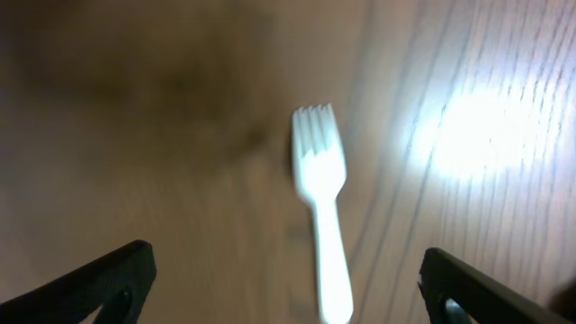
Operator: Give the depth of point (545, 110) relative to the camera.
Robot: 6.0 in.
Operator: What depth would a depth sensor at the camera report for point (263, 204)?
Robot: 7.1 in.
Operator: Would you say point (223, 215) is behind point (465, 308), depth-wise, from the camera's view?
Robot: Yes.
